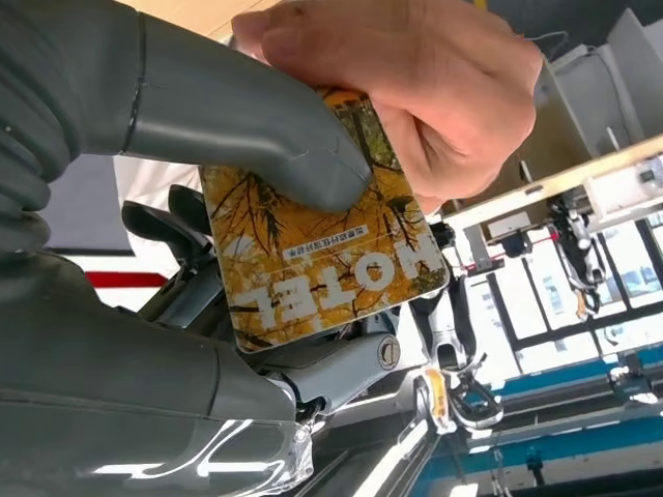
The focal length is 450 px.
closer one? pixel column 448, row 341 / pixel column 396, row 385 Answer: pixel column 448, row 341
Pixel column 448, row 341 to pixel column 593, row 69, how far? (Unit: m) Roughly is fine. Answer: about 2.0m
depth from camera for pixel column 626, row 199
(Unit: m) Roughly is fine. Answer: about 2.5m
